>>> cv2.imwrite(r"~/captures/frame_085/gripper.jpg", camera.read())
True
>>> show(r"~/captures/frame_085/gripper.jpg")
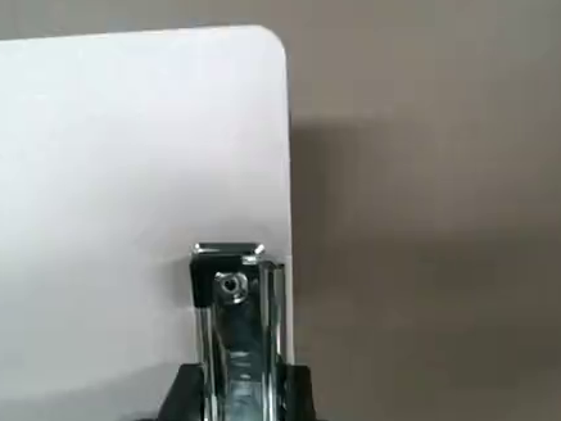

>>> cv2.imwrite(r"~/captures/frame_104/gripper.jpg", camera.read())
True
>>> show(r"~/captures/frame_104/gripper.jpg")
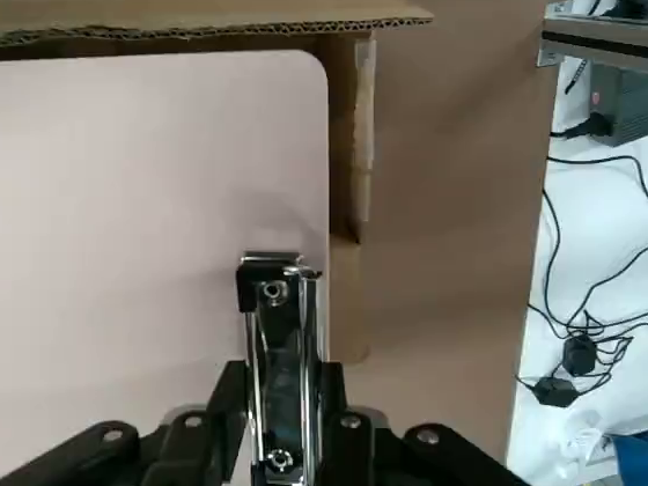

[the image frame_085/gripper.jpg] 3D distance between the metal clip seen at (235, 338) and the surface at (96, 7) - 19 cm
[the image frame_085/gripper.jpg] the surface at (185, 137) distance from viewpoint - 14 cm
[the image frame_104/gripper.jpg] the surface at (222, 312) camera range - 17 cm
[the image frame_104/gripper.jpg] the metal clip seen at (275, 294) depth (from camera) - 15 cm
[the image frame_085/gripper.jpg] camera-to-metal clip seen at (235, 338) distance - 15 cm
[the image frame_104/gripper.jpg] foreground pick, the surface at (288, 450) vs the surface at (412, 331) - The surface at (288, 450)
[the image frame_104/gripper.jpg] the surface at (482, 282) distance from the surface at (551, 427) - 53 cm
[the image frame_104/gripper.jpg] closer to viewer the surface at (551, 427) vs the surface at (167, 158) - The surface at (167, 158)
